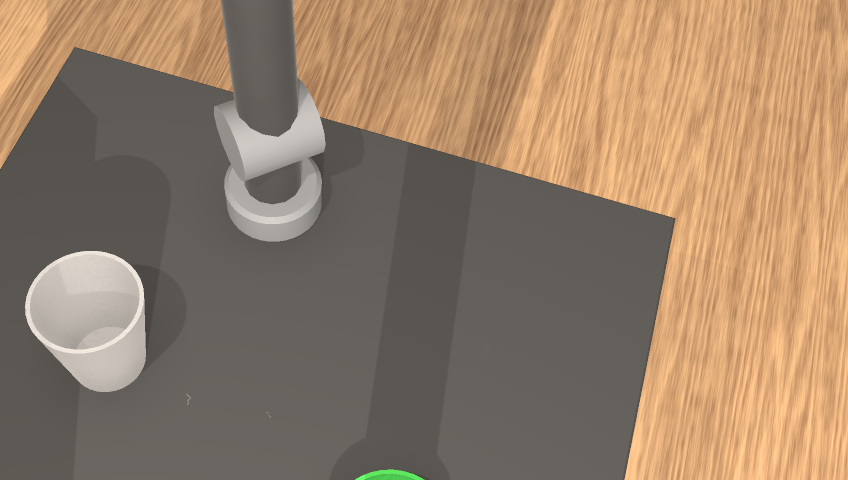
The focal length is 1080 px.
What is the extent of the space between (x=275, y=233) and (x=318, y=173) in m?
0.060

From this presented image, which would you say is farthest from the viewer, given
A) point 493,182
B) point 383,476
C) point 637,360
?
point 493,182

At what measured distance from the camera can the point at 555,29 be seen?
2.108m

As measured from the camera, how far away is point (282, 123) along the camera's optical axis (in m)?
0.763

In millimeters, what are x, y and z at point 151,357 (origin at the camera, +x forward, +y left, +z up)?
(809, 205, -88)

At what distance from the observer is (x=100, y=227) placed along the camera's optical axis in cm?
86.1

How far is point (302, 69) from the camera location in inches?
78.96

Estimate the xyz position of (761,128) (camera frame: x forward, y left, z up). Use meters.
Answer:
(2.025, -0.636, 0.210)

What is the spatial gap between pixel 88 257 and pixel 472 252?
11.93 inches

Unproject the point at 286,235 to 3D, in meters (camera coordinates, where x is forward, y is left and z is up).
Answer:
(0.859, 0.110, 0.004)

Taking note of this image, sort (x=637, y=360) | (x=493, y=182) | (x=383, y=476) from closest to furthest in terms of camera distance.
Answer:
1. (x=383, y=476)
2. (x=637, y=360)
3. (x=493, y=182)

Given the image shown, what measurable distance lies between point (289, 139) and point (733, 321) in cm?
122.3

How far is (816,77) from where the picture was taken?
210.1 centimetres

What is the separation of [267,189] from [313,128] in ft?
0.244

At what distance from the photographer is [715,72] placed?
208.6cm

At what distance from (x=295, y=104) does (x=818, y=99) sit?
1.573 metres

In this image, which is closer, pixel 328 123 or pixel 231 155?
pixel 231 155

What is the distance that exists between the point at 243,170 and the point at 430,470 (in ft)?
0.841

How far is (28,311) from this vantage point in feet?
2.353

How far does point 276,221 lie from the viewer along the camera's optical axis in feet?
2.755

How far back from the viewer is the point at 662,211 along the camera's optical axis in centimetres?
191.1

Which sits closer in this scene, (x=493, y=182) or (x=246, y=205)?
(x=246, y=205)

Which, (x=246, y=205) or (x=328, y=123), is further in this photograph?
(x=328, y=123)
